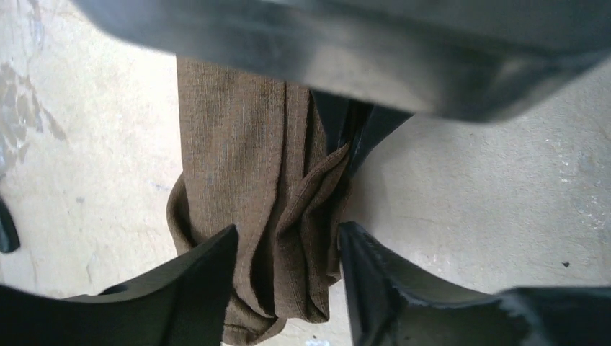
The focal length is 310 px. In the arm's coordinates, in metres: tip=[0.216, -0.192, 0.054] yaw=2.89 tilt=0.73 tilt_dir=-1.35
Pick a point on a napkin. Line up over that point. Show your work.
Napkin: at (245, 144)
Going straight down, the gripper lands at: (293, 228)
Offset right in the picture ≈ -0.043 m
Offset up in the picture ≈ 0.035 m
Picture right, in the arm's axes = (cos(yaw), sin(yaw)) = (cos(2.89), sin(2.89)) = (-0.969, 0.249)
Picture up, in the arm's axes = (-sin(yaw), cos(yaw)) = (-0.249, -0.969)
Move = offset right × picture right + offset up × picture up = -0.043 × (-0.969, 0.249) + 0.035 × (-0.249, -0.969) = (0.033, -0.045) m
New position = tip + move = (0.216, -0.192) + (0.033, -0.045) = (0.249, -0.237) m
Length of the move = √(0.033² + (-0.045)²) = 0.056 m
Lined up to begin with (within 0.02 m)? 0.056 ≥ 0.02, so no
